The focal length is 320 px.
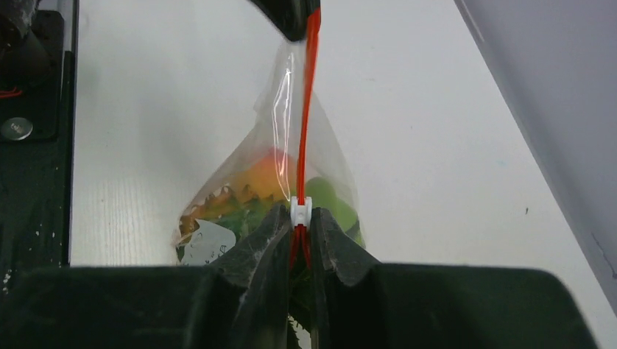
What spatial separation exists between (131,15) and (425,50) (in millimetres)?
506

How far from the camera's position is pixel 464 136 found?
539 mm

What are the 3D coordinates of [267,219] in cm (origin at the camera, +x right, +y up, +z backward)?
(-1.6, -1.7, -12.2)

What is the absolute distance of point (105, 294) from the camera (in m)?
0.03

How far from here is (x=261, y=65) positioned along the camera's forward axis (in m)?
0.49

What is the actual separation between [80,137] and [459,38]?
678mm

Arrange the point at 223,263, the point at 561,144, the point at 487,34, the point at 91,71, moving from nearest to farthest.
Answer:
the point at 223,263 → the point at 91,71 → the point at 561,144 → the point at 487,34

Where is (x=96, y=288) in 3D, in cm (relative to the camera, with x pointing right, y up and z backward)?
(-2.2, -1.2, -3.2)

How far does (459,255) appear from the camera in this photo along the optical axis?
1.473 feet

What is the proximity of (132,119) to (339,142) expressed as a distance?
0.28m

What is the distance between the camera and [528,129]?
22.97 inches

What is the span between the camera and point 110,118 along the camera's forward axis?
1.324 ft

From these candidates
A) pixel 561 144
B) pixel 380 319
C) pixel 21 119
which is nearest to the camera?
pixel 380 319

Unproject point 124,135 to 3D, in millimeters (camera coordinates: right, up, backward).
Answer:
(-234, 49, -400)

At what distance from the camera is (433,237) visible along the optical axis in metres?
0.45

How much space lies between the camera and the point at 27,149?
14.37 inches

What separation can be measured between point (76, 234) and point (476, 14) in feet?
2.67

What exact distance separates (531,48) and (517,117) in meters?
0.13

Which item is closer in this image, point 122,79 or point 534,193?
point 122,79

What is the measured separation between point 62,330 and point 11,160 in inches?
17.96

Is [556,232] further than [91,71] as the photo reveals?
Yes

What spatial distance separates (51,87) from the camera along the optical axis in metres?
0.39

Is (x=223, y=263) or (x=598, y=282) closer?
(x=223, y=263)
